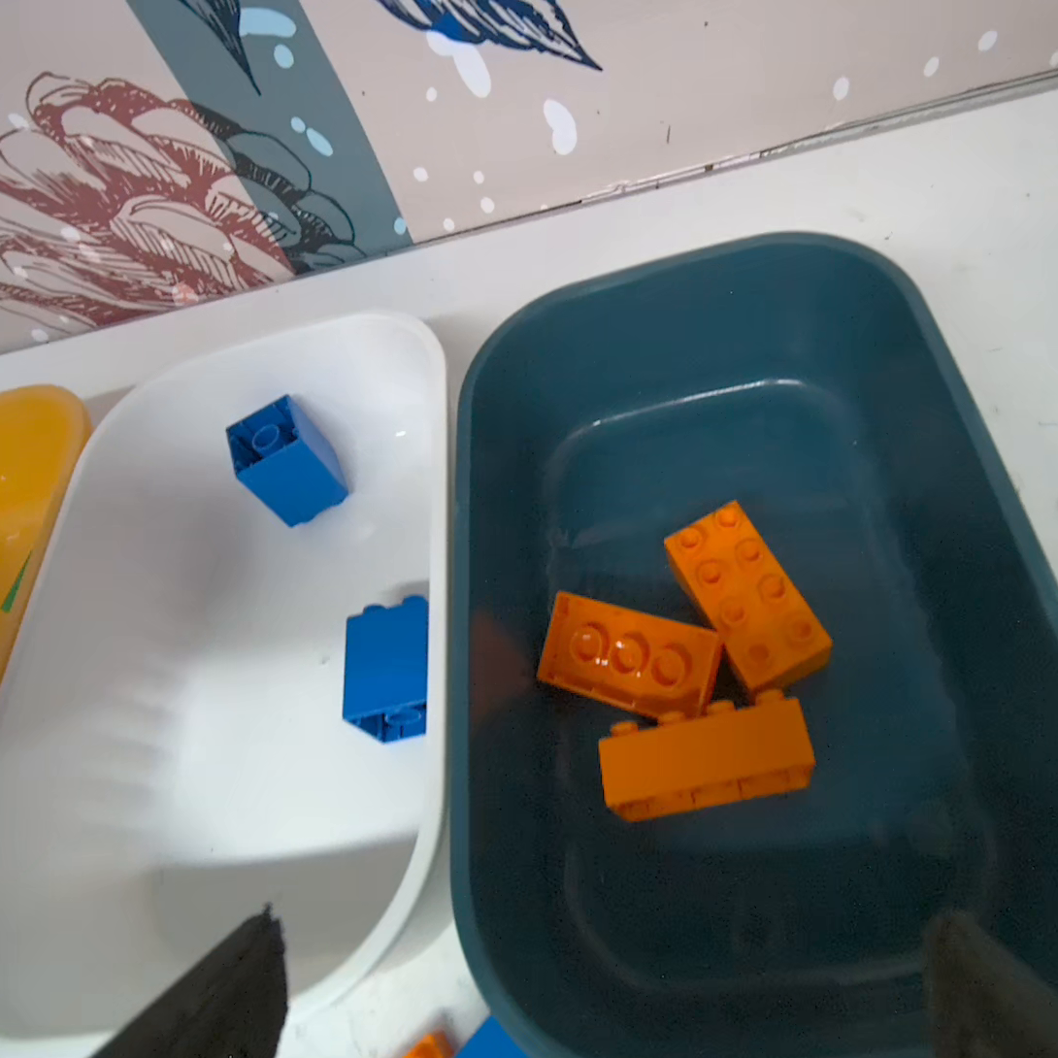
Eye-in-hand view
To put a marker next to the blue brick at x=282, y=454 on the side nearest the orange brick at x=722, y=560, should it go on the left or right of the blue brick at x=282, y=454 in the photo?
right
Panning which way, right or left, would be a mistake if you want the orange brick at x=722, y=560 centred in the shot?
left
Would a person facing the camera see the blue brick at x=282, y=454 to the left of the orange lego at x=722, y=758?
no
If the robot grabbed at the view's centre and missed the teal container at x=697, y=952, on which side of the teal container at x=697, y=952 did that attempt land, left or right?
left
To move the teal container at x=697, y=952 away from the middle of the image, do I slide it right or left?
right
